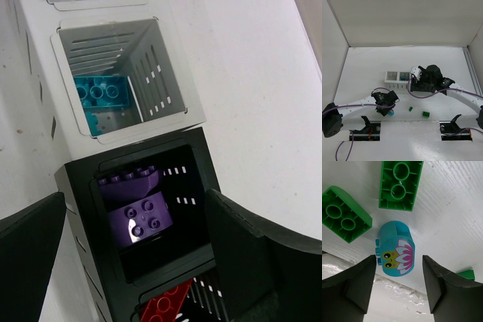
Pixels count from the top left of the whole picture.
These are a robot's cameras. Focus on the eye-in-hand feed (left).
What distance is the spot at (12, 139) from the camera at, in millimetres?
263mm

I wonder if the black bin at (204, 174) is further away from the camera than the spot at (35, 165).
no

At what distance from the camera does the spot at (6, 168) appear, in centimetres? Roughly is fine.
26cm

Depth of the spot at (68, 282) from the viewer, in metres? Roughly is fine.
0.27m

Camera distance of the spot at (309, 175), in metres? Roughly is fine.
0.44m

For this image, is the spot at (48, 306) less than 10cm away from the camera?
no

